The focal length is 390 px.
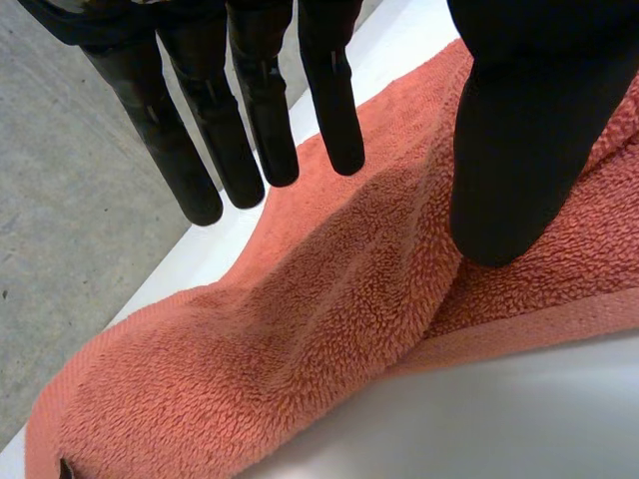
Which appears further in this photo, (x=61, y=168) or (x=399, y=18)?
(x=399, y=18)

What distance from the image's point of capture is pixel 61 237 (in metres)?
0.431

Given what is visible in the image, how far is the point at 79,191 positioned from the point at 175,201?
10.8cm

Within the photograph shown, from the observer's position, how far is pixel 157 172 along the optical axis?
0.497 metres

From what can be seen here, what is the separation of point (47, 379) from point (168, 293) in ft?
0.603

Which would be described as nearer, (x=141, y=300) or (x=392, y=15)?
(x=141, y=300)

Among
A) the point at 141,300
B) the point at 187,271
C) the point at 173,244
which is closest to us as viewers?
the point at 187,271

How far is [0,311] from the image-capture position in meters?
0.396

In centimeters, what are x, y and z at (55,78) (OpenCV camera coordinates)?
(-29.7, -18.5, 43.5)

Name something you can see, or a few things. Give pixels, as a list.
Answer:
- towel (329,350)

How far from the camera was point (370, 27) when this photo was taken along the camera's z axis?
0.646 m

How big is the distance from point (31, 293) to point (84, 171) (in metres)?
0.146

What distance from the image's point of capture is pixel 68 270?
433 millimetres

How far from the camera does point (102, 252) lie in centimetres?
45.4

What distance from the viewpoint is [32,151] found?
419mm

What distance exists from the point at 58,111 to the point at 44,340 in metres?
0.254

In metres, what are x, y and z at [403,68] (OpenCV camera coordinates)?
(0.074, -0.154, 0.345)

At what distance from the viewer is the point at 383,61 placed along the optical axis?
41.1 cm
